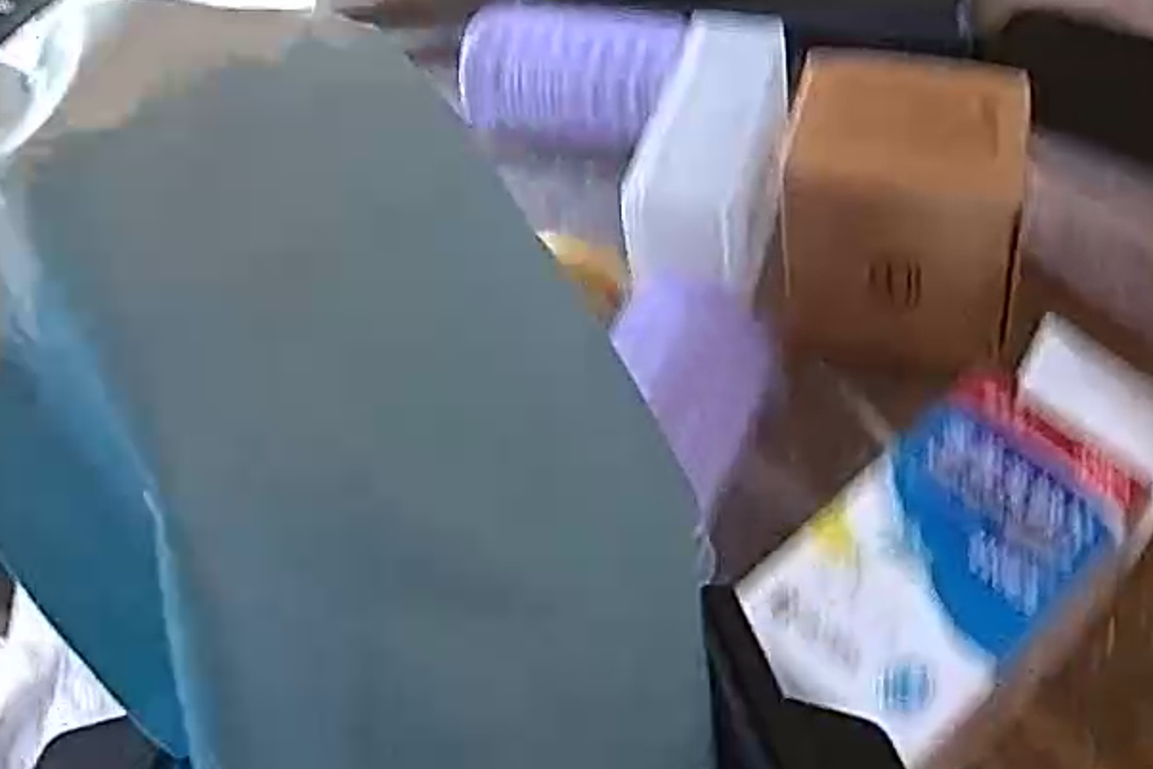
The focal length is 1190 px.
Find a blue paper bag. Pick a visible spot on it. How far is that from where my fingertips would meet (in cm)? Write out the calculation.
Where the fingertips would meet: pixel (494, 682), depth ≈ 12.9 cm
Blue paper bag: pixel (335, 553), depth ≈ 8.5 cm
Forward = object depth - fingertip depth = 8.5 - 12.9 = -4.4 cm
Right of the fingertips ≈ -1.2 cm
Down from the fingertips ≈ -2.2 cm
Distance = √(forward² + right² + down²) = √((-4.4)² + (-1.2)² + (-2.2)²) = 5.1 cm
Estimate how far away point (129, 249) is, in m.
0.08
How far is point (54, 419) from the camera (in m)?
0.09
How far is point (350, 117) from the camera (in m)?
0.09
